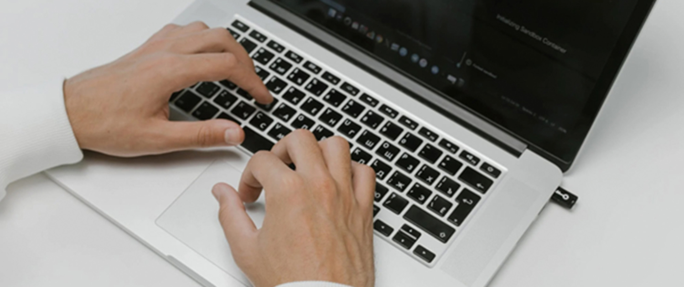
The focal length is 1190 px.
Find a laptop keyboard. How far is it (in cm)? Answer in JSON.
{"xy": [373, 138], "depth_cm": 101.9}
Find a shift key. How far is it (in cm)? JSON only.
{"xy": [429, 223], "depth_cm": 96.9}
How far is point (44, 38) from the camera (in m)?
1.103
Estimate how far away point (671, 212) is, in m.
1.013
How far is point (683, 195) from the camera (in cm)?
102.2
